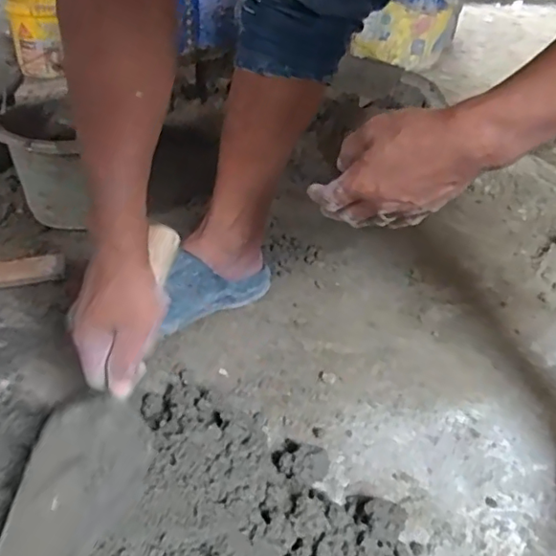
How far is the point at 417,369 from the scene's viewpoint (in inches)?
25.87

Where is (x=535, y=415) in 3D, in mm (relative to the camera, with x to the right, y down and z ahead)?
(266, 138, 625)

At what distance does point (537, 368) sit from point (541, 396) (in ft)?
0.147

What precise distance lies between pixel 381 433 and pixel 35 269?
1.519ft

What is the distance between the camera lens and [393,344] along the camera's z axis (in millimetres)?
684

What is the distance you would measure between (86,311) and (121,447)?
10.8 cm

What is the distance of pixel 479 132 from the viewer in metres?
0.342

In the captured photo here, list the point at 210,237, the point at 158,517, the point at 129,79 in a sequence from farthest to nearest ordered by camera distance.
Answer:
the point at 210,237
the point at 158,517
the point at 129,79

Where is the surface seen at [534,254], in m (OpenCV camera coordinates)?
(0.375, -0.044, 0.849)

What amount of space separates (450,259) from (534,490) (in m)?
0.365

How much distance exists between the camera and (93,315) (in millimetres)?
411

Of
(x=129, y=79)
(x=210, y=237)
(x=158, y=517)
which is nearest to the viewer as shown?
(x=129, y=79)

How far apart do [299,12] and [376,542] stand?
0.469 metres

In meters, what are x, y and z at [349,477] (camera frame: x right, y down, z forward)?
(0.063, 0.178, 0.543)

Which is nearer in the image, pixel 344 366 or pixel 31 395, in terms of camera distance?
pixel 31 395

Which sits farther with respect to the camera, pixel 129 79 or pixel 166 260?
pixel 166 260

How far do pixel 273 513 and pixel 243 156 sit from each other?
14.01 inches

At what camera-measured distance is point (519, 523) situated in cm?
53.1

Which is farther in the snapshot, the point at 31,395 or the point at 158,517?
the point at 31,395

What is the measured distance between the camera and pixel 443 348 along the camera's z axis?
0.688 m

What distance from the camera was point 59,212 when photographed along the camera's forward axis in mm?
781

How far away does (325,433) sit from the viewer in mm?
578

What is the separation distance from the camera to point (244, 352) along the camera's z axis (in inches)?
25.54
